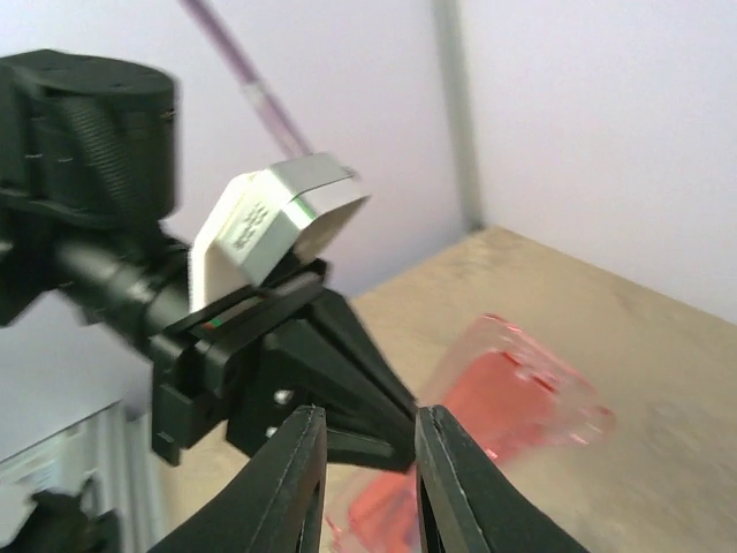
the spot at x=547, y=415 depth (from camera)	14.2 cm
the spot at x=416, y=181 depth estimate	83.9 cm
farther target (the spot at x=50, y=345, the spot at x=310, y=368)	the spot at x=50, y=345
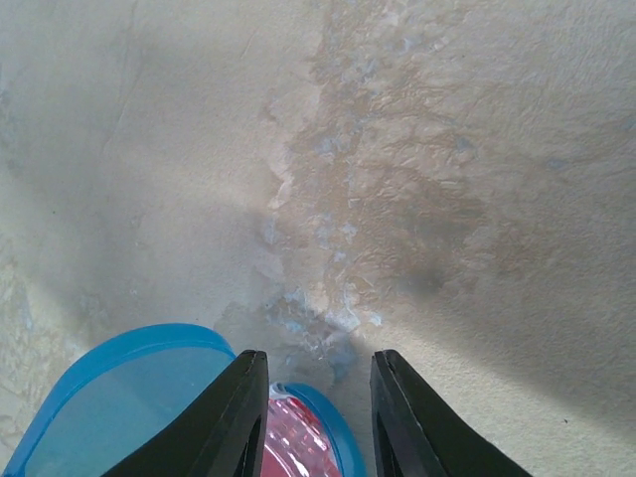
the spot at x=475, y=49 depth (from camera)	11.9 cm
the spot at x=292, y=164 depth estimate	15.1 cm
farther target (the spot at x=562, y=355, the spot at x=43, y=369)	the spot at x=43, y=369
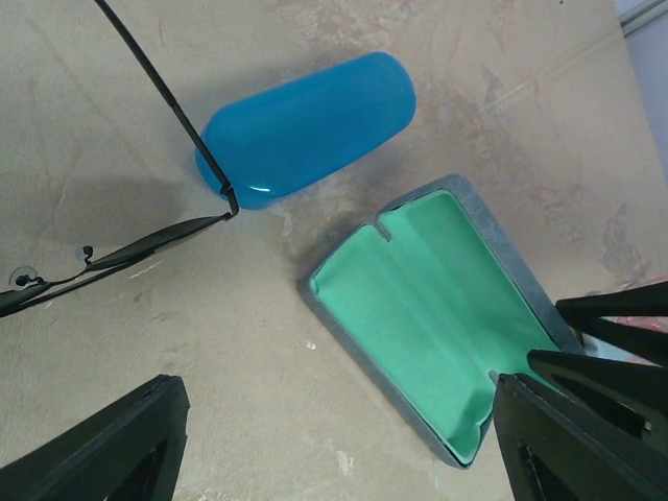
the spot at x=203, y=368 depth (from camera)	20.3 cm
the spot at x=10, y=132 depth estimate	18.2 cm
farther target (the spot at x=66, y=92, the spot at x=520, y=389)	the spot at x=66, y=92
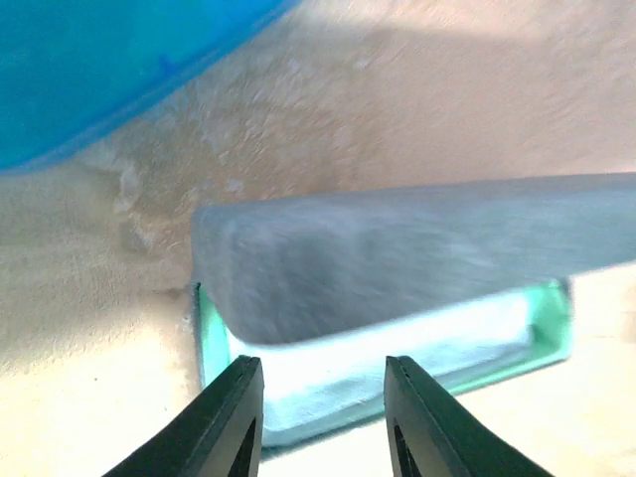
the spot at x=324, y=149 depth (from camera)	14.0 cm
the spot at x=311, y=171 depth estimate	13.9 cm
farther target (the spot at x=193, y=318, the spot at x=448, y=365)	the spot at x=448, y=365
